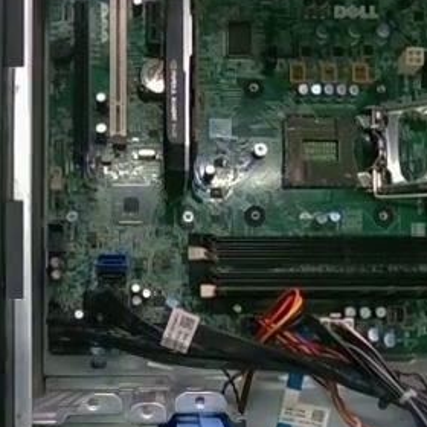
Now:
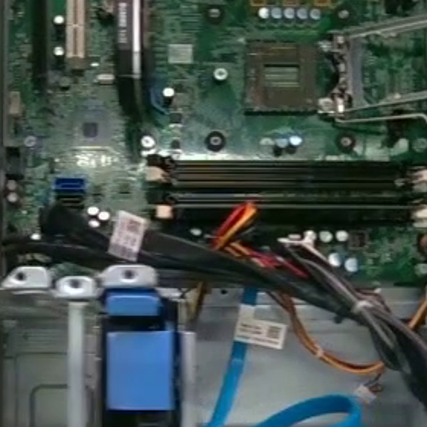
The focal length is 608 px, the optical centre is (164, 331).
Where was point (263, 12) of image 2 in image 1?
[302, 88]
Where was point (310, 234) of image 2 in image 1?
[350, 311]
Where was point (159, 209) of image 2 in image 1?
[203, 289]
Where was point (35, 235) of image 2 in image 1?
[78, 312]
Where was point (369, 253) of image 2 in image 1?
[407, 327]
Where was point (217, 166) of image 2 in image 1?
[258, 243]
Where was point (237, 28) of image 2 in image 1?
[276, 102]
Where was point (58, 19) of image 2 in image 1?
[101, 96]
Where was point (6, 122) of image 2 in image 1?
[48, 197]
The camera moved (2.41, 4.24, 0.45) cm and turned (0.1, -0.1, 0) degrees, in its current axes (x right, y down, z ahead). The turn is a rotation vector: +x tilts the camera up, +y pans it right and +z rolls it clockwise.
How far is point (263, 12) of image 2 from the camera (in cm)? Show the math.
Same point in image 1: (302, 88)
Lens distortion: small
Corrected for the turn = (302, 88) rotated by (-0.1, 0.1, 0) degrees = (303, 89)
Shift in y = 89 − 12 = 77 px
Pixels from centre = 89 − 331 = -242 px
Depth = (focal length × move down − pixels from centre × move ahead) ÷ shift = (608 × 4.24 − (-242) × 0.45) ÷ 77 = (2577.92 − (-108.9)) ÷ 77 = 2686.82 ÷ 77 = 34.9 cm
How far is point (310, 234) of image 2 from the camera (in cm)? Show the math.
Same point in image 1: (350, 311)
Lens distortion: small
Corrected for the turn = (350, 311) rotated by (-0.1, 0.1, 0) degrees = (351, 312)
Shift in y = 312 − 234 = 78 px
Pixels from centre = 312 − 331 = -19 px
Depth = (focal length × move down − pixels from centre × move ahead) ÷ shift = (608 × 4.24 − (-19) × 0.45) ÷ 78 = (2577.92 − (-8.55)) ÷ 78 = 2586.47 ÷ 78 = 33.2 cm
